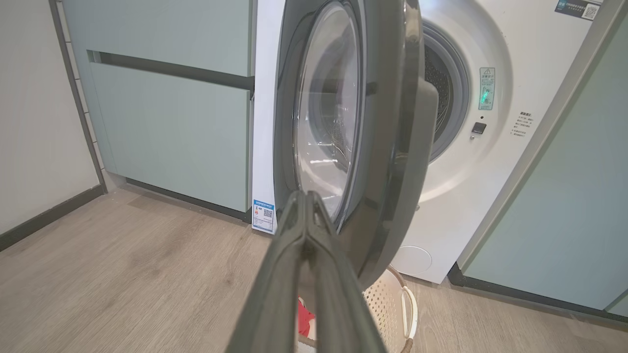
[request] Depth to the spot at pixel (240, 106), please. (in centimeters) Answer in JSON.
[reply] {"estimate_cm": 60.1}
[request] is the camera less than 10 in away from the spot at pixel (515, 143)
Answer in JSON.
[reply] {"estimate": false}
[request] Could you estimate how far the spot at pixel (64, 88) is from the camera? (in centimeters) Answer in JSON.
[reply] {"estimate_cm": 68.5}
